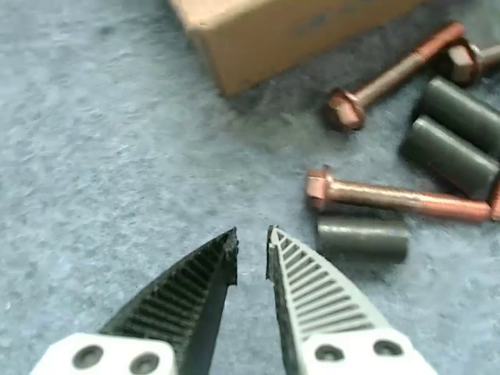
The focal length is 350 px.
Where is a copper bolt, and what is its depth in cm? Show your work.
Location: (323, 189)
Opposite edges: (306, 187), (459, 197)
Size in pixels = √((459 - 306)² + (197 - 187)²) = 153 px
True size ≈ 6.5 cm
Distance from the camera = focal length × true size / size in pixels = 350 × 6.5 / 153 = 14.9 cm
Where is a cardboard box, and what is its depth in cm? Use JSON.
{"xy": [248, 39], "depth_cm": 13.0}
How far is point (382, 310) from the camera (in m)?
0.149
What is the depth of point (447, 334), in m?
0.145
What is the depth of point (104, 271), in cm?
16.0
